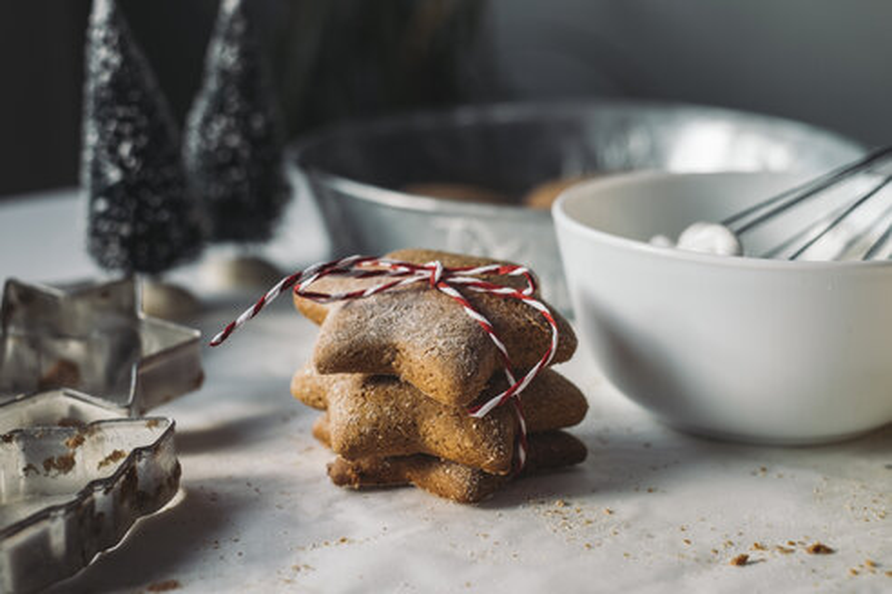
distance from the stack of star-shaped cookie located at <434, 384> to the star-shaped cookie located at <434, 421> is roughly 12 mm
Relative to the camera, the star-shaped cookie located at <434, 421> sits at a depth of 384 mm.
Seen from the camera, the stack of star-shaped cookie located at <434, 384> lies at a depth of 376 mm.
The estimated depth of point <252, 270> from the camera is 565 mm.
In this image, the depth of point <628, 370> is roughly 421 mm.
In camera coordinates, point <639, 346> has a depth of 414 mm.
